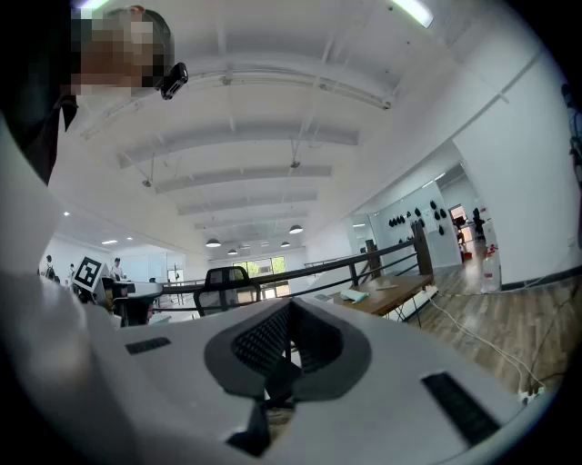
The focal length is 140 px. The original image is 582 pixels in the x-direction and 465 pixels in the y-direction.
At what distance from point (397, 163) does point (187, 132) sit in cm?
399.0

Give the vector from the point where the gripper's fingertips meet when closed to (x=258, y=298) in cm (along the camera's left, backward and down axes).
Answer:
(26.7, -94.2, 51.1)

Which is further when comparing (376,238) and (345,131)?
(376,238)

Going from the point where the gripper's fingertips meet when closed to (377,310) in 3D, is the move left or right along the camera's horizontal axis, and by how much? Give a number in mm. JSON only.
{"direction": "right", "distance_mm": 479}

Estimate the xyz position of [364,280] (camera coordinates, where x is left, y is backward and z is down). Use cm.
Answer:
(-173.5, -296.6, 120.1)

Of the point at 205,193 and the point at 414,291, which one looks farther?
the point at 205,193

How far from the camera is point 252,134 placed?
7.618 feet

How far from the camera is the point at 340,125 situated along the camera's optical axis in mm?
2470

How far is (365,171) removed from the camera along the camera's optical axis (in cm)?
283.4

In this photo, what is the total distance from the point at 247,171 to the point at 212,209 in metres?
2.145

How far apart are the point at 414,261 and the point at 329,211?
3238 millimetres

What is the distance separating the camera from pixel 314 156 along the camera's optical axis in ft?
11.208

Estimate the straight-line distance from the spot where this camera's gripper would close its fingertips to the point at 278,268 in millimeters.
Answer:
6956

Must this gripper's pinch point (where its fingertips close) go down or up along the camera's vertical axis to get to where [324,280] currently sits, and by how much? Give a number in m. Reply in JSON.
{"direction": "down", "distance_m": 1.027}

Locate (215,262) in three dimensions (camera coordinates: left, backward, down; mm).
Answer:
(3937, -6482, 1695)

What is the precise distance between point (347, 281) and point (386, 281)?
51.8 centimetres

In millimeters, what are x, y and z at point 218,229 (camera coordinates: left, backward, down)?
(3414, -5950, -47)

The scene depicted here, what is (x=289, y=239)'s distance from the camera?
729.0 centimetres

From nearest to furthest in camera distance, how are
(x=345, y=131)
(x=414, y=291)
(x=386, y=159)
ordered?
1. (x=414, y=291)
2. (x=386, y=159)
3. (x=345, y=131)

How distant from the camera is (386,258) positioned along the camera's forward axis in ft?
14.186

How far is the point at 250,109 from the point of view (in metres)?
1.904

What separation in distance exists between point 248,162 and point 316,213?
11.765 feet

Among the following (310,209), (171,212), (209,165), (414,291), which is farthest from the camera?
(310,209)

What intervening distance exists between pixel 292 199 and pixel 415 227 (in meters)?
4.107

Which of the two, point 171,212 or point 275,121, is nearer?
point 275,121

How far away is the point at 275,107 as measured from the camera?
6.431ft

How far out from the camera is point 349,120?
2.319 m
